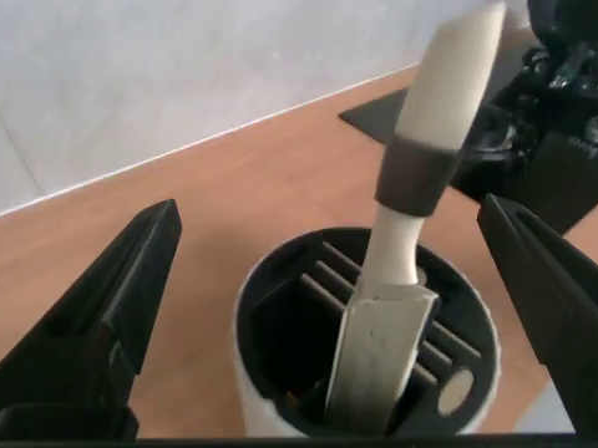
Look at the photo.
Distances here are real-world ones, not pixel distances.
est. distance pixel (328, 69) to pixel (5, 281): 58.9 centimetres
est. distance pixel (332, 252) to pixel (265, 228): 32.1 centimetres
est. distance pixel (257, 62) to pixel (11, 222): 45.8 centimetres
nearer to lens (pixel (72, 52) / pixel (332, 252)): pixel (332, 252)
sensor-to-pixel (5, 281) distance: 48.2 centimetres
